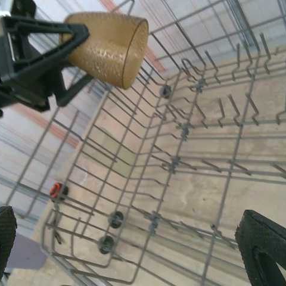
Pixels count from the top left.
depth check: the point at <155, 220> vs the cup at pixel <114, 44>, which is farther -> The point at <155, 220> is the more distant one.
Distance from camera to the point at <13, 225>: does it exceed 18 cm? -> No.
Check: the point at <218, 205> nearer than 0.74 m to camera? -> Yes.
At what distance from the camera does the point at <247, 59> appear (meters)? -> Looks like 0.511 m.
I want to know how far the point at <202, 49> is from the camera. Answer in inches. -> Somewhere near 24.1 in.
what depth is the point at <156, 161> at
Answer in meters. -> The camera is 0.522 m from the point at <156, 161>.
